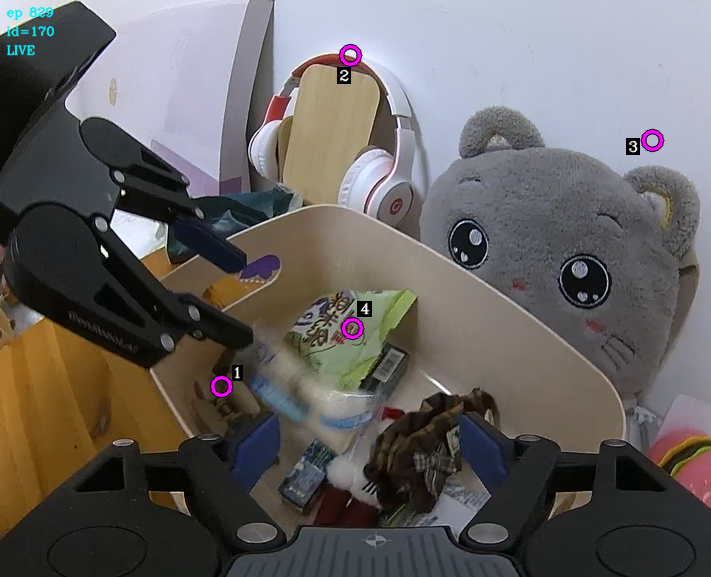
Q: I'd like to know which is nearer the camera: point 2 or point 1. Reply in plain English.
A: Closer: point 1
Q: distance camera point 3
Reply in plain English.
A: The depth is 8.7 inches.
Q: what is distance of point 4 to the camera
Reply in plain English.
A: That's 11.4 inches.
